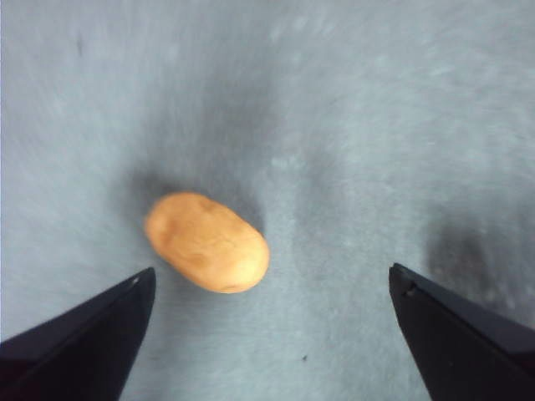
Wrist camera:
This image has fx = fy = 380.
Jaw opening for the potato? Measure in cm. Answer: Just about 5.8 cm.
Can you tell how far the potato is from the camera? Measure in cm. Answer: Maybe 26.4 cm.
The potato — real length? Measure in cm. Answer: I'd guess 9.6 cm.
